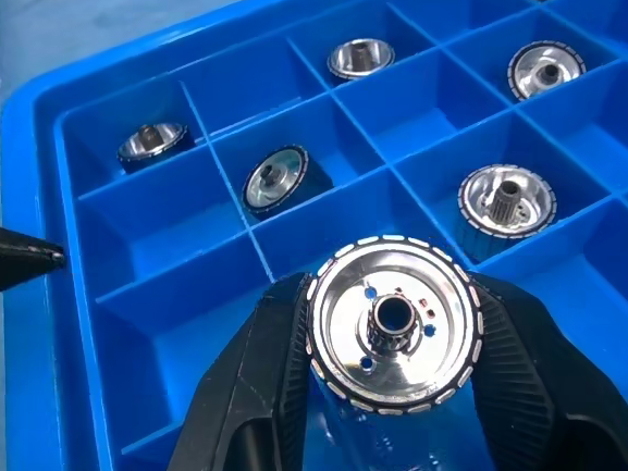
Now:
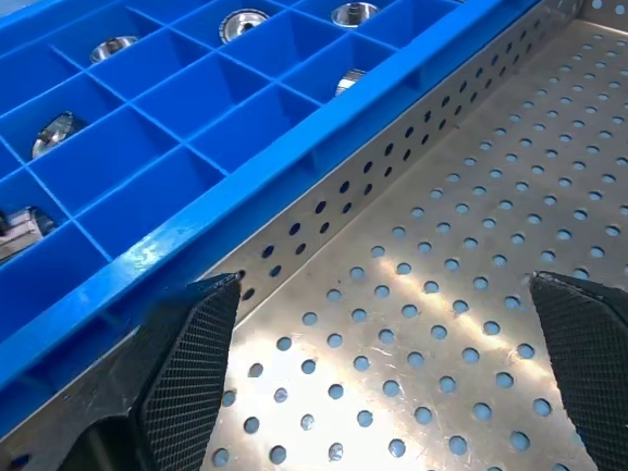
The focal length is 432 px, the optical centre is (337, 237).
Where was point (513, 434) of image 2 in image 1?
out of view
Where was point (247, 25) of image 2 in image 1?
[550, 68]
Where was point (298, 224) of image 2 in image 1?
hidden
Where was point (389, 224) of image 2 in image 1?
out of view
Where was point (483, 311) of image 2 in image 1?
out of view
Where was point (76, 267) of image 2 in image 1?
hidden
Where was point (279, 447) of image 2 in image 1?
out of view
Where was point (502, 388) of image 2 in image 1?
out of view
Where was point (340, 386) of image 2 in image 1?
out of view
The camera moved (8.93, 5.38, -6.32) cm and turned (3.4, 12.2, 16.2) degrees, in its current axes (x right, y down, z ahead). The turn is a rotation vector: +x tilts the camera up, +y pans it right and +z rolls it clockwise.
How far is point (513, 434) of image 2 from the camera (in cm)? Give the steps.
In image 1: out of view, so can't triangulate
Depth ~ 16.9 cm
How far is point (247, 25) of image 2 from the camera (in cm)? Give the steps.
In image 1: (550, 68)
Lens distortion: small
With the camera's turn undone = (550, 68) rotated by (-3.4, -12.2, -16.2) degrees = (397, 71)
Disparity in x = 397 - 247 = 150 px
Pixels from centre = 397 - 337 = 60 px
Depth = (focal length * move right - pixels from centre * move ahead) / disparity = (432 * 8.93 - 60 * (-6.32)) / 150 = (3857.76 - (-379.2)) / 150 = 4236.96 / 150 = 28.2 cm
